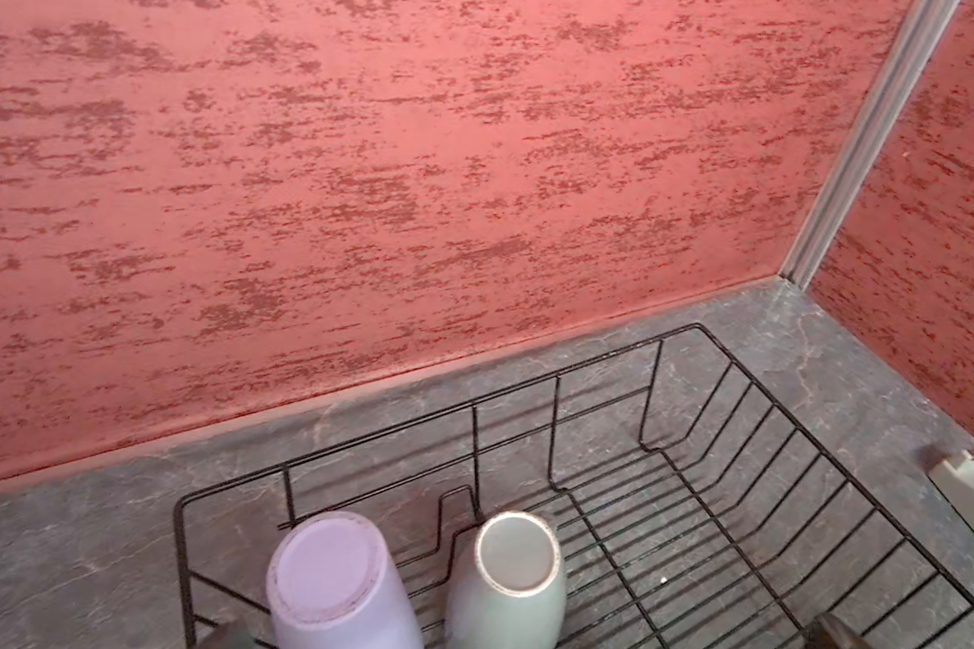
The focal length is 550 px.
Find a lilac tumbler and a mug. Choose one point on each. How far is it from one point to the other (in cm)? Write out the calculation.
Lilac tumbler: pixel (344, 618), depth ≈ 27.1 cm
Mug: pixel (508, 577), depth ≈ 32.2 cm
Difference in the image plane ≈ 7.9 cm
Depth difference = 32.2 − 27.1 = 5.1 cm
Distance = √(difference in the image plane² + depth difference²) = √(7.9² + 5.1²) = 9.4 cm
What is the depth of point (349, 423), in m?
0.543
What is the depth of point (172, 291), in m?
0.442
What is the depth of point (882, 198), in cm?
74.6
